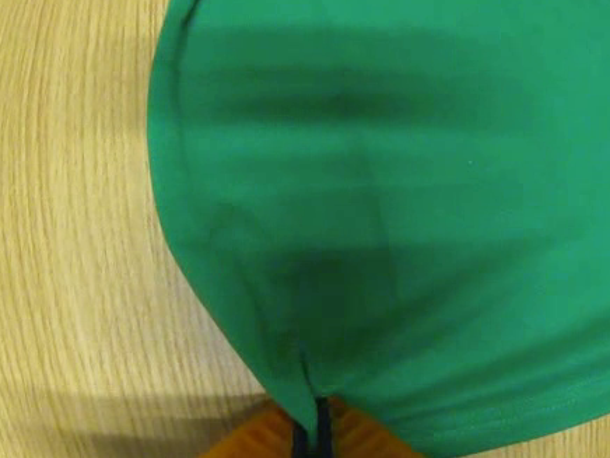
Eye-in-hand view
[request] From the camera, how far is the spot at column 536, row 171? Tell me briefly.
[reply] It's roughly 157 mm from the lens.
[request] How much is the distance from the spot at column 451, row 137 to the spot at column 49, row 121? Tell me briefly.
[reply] approx 160 mm
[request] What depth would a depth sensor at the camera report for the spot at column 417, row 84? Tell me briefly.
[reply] 161 mm or so.
